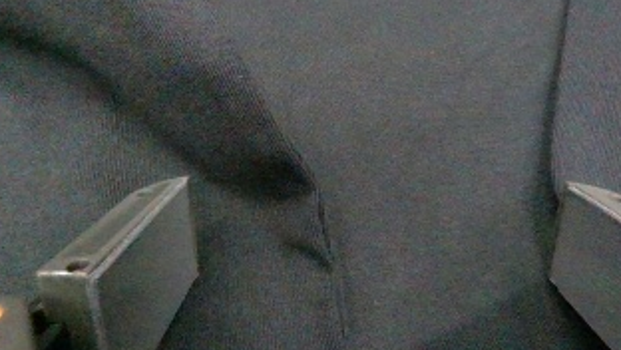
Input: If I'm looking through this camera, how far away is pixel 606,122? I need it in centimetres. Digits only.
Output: 12.1
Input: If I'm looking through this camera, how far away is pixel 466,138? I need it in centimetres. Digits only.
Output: 12.0
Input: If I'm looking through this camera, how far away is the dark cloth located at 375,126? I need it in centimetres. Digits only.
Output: 12.2
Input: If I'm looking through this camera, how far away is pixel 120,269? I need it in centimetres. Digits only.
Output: 6.3
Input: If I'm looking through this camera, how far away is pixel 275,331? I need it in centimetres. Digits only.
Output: 9.4
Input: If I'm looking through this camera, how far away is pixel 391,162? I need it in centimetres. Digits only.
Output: 11.6
